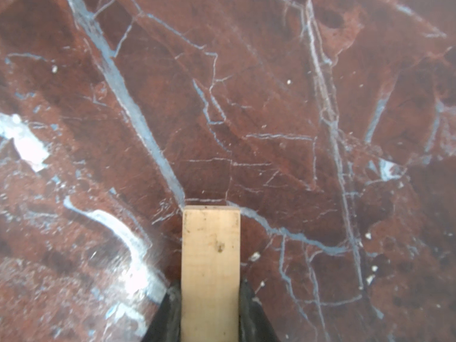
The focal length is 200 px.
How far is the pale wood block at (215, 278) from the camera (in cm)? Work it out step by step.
Real span ≈ 2.4 cm
Edges: (181, 278), (239, 279)
Span in the image = √((239 - 181)² + (279 - 278)²) = 58 px
Distance = focal length × real span / span in the image = 200 × 2.4 / 58 = 8.3 cm
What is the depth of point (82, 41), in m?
0.102
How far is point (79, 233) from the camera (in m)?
0.099
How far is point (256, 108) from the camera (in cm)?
10.3
